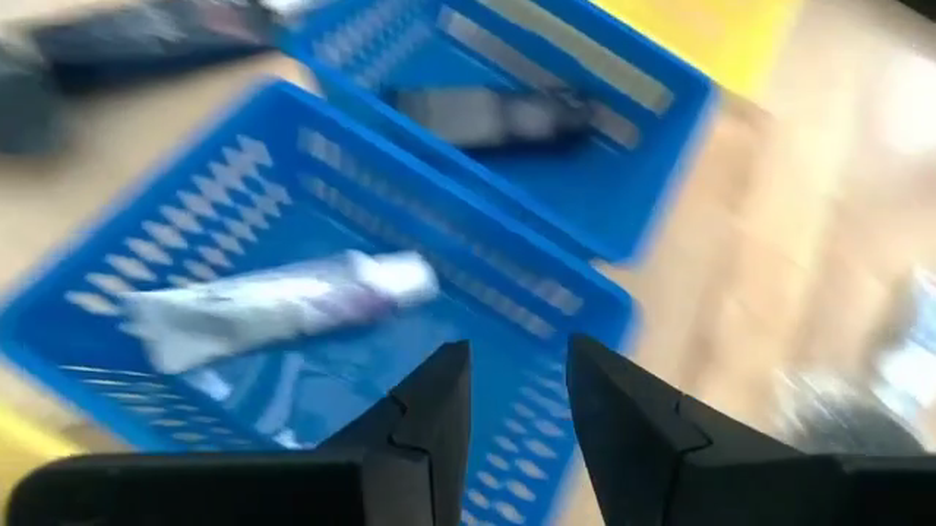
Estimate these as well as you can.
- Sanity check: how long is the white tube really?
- around 10.7 cm
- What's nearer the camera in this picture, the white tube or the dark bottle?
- The white tube is nearer the lens.
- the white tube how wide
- 2.7 cm or so.
